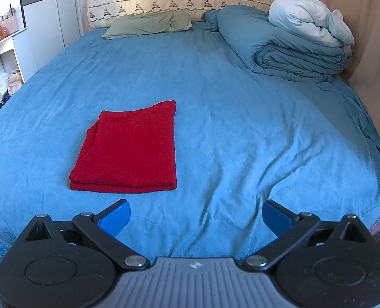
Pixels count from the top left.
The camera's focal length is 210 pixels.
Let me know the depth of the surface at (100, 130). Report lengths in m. Its depth is about 0.486 metres.
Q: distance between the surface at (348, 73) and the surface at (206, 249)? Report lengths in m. My estimate is 1.096 metres.
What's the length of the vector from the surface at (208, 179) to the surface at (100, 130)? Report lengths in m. Somewhere around 0.296 metres.
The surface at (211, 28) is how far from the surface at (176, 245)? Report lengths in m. My estimate is 1.565 metres.
